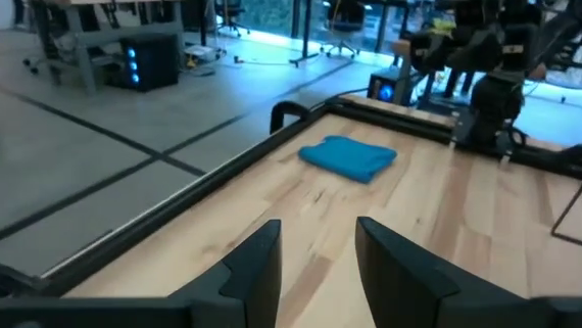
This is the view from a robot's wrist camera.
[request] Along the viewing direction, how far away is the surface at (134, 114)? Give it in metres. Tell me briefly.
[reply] 2.8m.
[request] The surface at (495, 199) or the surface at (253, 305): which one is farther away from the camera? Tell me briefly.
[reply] That would be the surface at (495, 199).
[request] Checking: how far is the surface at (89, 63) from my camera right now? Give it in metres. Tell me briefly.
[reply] It's roughly 2.8m from the lens.
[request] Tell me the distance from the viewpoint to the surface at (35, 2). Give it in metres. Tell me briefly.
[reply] Estimated at 2.8m.
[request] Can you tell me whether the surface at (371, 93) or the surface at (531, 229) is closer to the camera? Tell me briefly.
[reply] The surface at (531, 229) is closer to the camera.
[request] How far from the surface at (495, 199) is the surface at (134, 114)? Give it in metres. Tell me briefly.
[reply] About 2.8m apart.
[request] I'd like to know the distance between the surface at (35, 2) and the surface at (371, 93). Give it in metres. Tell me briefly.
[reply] Looks like 2.9m.
